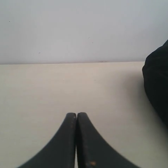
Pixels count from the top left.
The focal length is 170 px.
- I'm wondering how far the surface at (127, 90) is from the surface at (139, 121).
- 5.2 inches
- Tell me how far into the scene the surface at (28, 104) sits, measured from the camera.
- 18.3 inches
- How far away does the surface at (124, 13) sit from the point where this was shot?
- 24.2 inches
